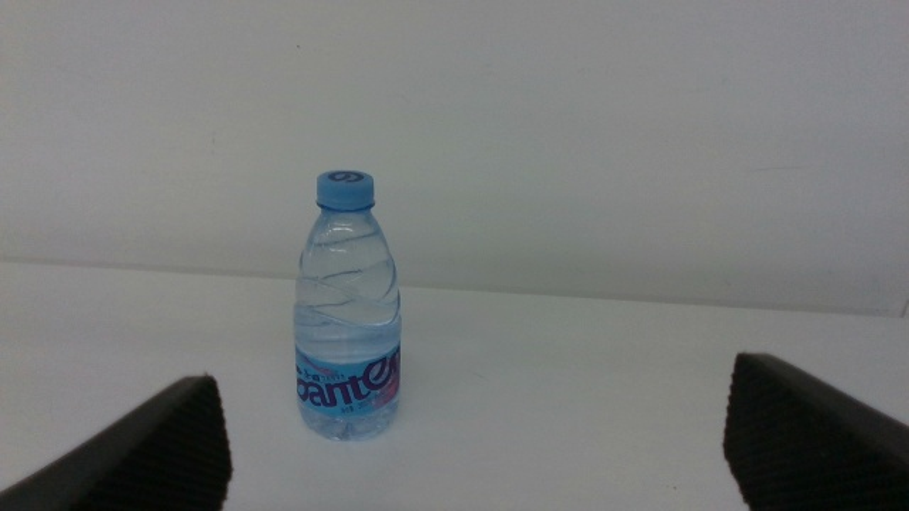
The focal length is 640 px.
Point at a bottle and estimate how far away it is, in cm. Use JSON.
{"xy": [348, 298], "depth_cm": 36.3}
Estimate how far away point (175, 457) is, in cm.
10.0
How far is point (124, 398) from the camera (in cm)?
42.2
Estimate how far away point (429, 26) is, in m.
0.557
